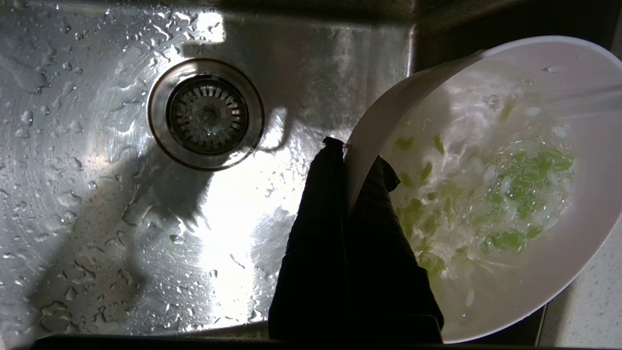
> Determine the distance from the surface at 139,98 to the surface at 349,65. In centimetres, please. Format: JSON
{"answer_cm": 21.9}
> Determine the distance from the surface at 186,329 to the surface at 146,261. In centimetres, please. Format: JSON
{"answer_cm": 10.8}
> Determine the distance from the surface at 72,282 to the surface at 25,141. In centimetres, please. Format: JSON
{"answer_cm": 15.5}
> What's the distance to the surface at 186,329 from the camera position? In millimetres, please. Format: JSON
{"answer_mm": 392}
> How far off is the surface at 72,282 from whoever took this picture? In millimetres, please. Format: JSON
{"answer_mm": 338}
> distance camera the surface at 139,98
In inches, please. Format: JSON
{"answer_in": 11.9}
